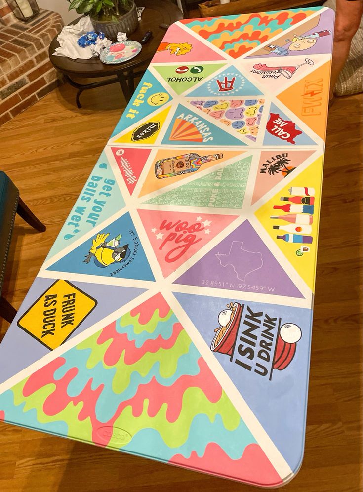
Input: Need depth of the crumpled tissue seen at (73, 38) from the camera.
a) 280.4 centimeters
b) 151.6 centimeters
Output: a)
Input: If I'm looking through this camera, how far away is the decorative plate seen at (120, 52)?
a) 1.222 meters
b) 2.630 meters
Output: b)
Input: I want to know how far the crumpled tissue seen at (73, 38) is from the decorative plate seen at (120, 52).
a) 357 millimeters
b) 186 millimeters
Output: a)
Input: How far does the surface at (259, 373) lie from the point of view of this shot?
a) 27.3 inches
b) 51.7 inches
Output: b)
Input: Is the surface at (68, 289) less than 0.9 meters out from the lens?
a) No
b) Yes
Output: a)
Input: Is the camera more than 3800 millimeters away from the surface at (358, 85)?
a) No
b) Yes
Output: a)
